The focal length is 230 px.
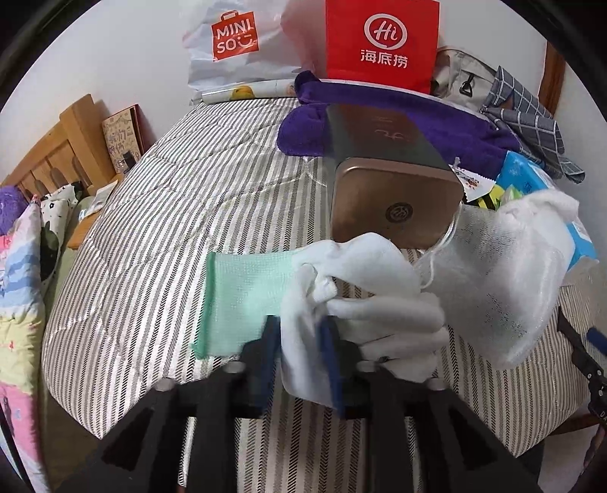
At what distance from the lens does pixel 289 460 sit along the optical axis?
0.293 ft

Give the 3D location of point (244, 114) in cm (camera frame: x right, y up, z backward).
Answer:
(-8.9, 23.9, -31.2)

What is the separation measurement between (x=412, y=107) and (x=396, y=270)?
1.236 ft

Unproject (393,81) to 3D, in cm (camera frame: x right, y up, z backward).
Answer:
(19.1, 37.2, -34.0)

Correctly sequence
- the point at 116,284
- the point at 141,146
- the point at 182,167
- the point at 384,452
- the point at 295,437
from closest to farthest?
the point at 384,452, the point at 295,437, the point at 116,284, the point at 182,167, the point at 141,146

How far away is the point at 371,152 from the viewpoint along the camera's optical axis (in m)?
0.117

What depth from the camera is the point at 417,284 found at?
0.372ft

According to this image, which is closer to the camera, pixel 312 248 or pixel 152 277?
pixel 312 248

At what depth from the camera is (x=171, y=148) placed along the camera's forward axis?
0.868ft

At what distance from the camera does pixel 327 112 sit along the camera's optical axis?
6.64 inches

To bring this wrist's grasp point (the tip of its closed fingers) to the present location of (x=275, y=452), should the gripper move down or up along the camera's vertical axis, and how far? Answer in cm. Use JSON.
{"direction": "down", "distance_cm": 6.4}

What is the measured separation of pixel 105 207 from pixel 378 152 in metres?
0.299

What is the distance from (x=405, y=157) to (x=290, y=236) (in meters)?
0.095

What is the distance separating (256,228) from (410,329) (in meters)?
0.126

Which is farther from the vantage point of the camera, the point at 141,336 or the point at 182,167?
the point at 182,167

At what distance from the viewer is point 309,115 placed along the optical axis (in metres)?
0.208

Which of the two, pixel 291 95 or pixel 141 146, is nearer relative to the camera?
pixel 291 95

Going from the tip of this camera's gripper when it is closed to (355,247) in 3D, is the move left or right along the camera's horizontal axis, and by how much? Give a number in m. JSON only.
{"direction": "right", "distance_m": 0.028}

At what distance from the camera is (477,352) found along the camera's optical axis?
0.113m

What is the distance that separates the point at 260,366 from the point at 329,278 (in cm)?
5.9

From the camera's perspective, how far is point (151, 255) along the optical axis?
162mm

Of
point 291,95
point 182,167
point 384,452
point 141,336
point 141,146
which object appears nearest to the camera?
point 384,452

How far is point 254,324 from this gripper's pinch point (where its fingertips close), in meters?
0.026

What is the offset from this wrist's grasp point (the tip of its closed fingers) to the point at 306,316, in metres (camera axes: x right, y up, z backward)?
(0.003, 0.010, 0.021)

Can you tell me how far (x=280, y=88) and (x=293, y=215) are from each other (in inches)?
12.58

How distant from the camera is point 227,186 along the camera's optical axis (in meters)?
0.206

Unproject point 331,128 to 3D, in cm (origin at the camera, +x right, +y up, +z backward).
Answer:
(2.3, 9.6, -14.6)
